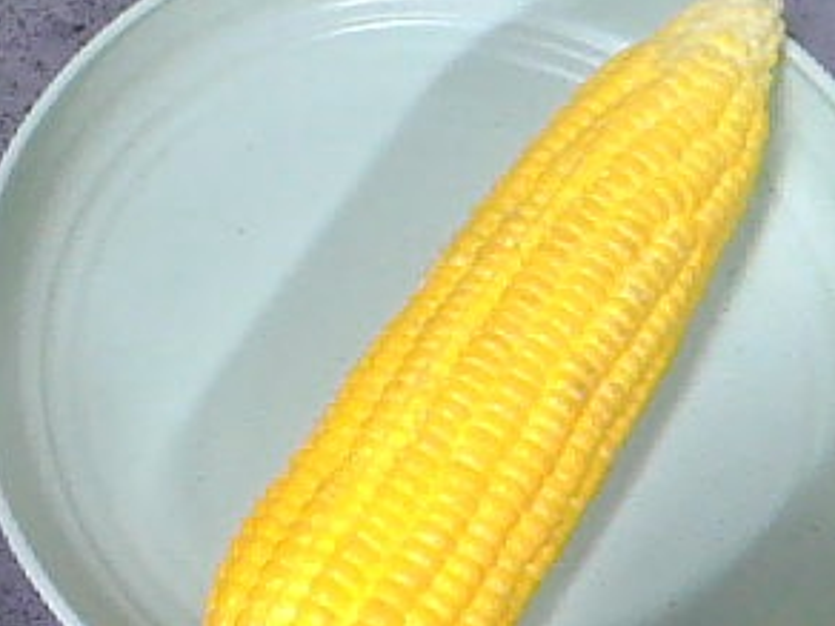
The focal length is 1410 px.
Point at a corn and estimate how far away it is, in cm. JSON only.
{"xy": [387, 561], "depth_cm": 24.2}
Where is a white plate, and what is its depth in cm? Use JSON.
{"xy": [241, 175], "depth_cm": 31.6}
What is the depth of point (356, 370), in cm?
26.7
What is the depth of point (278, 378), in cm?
30.0
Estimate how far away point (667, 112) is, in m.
0.274
